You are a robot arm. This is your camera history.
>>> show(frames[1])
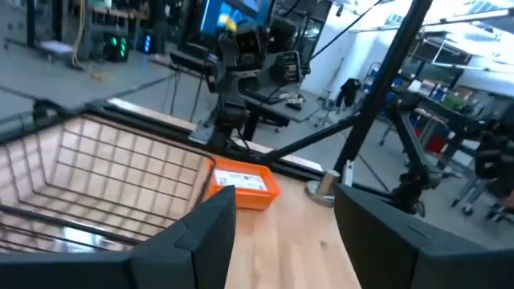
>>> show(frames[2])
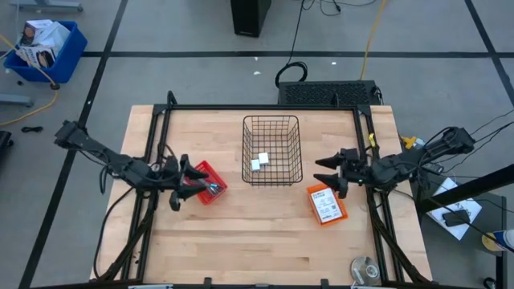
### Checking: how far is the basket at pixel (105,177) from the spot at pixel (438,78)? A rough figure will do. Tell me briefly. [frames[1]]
5226 mm

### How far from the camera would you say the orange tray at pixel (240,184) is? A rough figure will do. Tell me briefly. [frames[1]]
Looks like 555 mm.

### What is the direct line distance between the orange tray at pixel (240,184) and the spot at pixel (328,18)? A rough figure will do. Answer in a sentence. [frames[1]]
My estimate is 4549 mm.

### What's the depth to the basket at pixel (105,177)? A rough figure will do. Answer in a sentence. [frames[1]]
That's 485 mm.

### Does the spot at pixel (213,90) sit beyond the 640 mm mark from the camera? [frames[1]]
no

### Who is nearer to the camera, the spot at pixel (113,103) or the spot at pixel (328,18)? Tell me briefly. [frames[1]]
Should be the spot at pixel (113,103).

